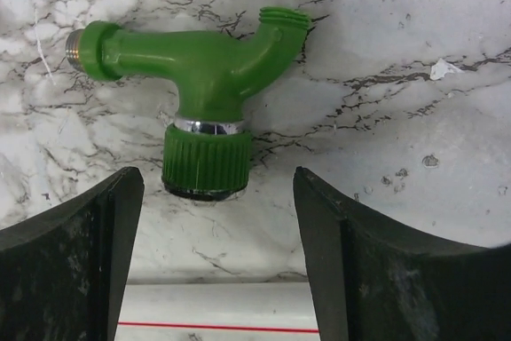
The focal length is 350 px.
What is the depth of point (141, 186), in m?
0.147
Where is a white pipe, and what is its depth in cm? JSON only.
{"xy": [277, 307], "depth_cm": 17.5}
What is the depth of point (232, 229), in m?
0.188
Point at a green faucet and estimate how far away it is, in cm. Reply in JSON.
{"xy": [216, 69], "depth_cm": 13.6}
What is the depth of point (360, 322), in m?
0.072
